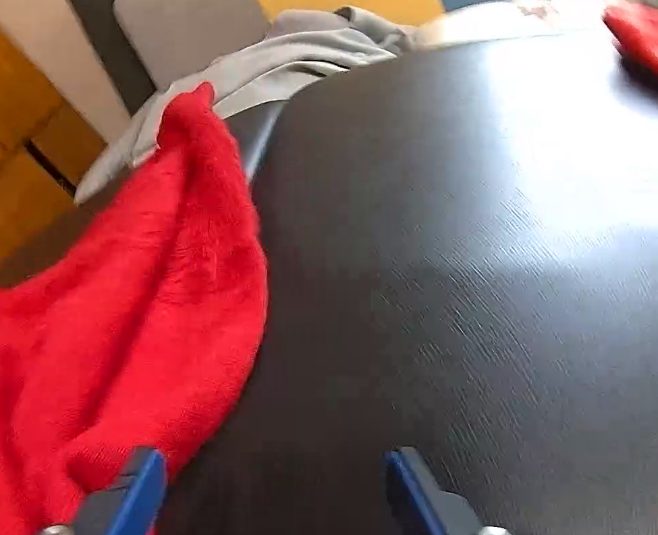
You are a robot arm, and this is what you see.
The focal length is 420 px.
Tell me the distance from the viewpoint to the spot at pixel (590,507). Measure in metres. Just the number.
0.111
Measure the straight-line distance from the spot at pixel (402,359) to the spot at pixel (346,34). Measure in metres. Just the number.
0.779
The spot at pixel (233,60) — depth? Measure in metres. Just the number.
0.833
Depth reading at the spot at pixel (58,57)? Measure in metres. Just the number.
1.160
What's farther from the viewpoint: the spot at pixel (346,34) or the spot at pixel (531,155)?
spot at pixel (346,34)
